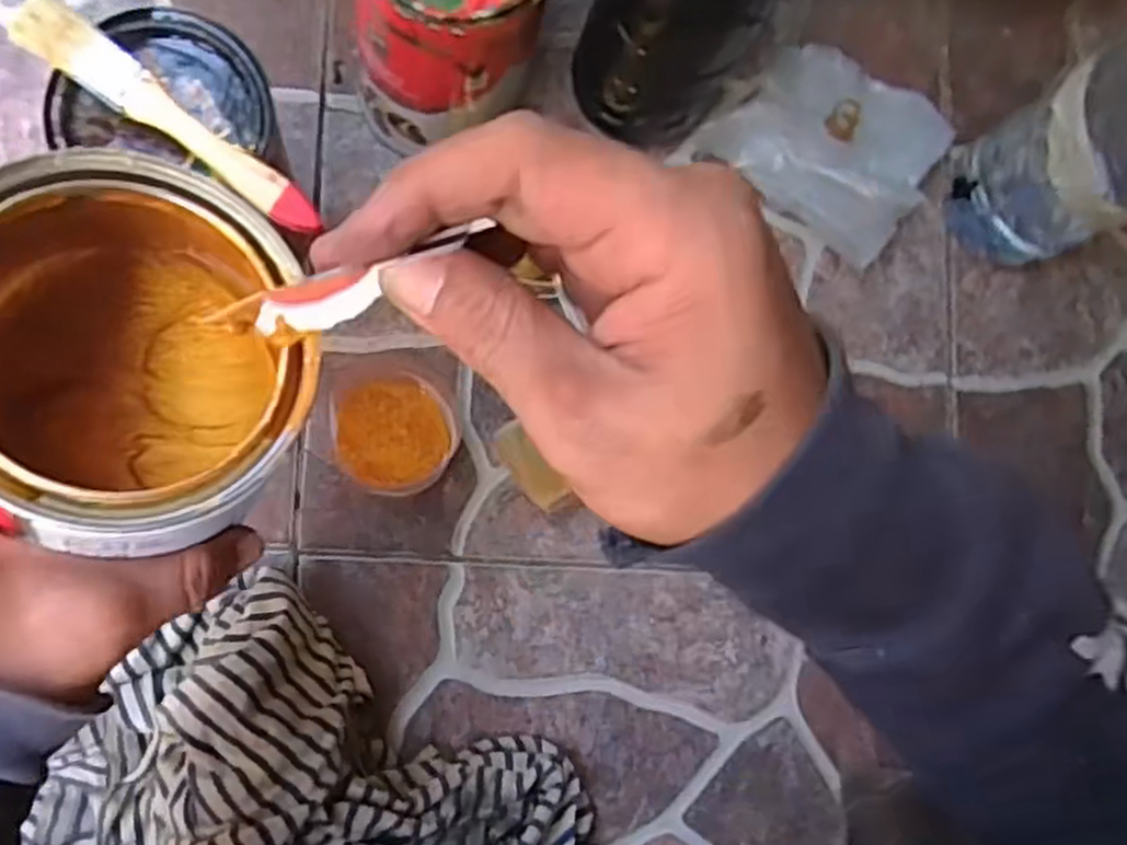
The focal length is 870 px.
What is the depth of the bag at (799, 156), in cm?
52.1
